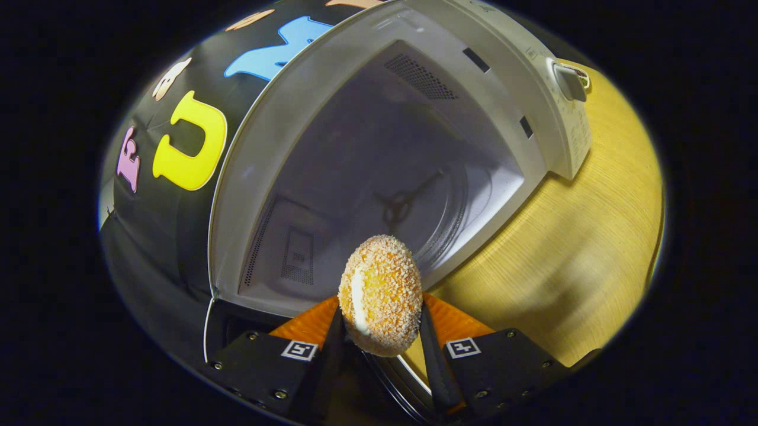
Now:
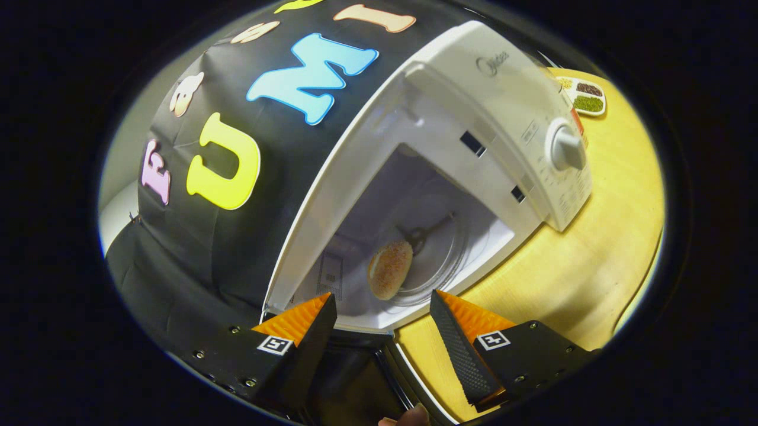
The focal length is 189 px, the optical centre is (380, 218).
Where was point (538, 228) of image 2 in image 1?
[543, 180]
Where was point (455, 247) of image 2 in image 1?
[450, 205]
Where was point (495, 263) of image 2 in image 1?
[503, 219]
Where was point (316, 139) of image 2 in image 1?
hidden
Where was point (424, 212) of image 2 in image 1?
[407, 174]
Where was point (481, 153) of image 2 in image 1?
[486, 70]
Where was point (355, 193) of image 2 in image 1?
[336, 82]
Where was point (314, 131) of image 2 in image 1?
hidden
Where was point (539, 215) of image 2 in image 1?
[546, 160]
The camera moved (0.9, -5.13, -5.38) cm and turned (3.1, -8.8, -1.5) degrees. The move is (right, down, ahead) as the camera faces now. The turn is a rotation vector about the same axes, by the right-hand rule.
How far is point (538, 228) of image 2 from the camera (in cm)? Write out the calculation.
Match in image 1: (543, 180)
Lens distortion: too large to triangulate
Depth ≈ 18.3 cm
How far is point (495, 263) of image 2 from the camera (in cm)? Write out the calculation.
Match in image 1: (503, 219)
Lens distortion: too large to triangulate
Depth ≈ 20.2 cm
